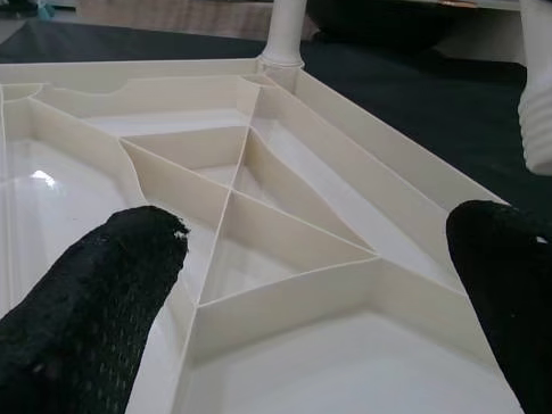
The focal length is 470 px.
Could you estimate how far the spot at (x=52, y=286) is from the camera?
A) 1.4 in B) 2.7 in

B

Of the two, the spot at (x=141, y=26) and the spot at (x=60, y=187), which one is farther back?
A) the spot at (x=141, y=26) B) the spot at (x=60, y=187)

A

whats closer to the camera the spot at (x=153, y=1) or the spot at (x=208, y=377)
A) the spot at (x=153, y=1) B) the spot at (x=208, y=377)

B

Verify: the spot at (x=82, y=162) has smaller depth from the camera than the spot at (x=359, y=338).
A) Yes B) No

B

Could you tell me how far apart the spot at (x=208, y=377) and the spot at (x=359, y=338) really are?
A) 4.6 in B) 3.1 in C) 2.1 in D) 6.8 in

B

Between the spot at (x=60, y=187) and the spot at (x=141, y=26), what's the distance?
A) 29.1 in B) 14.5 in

A

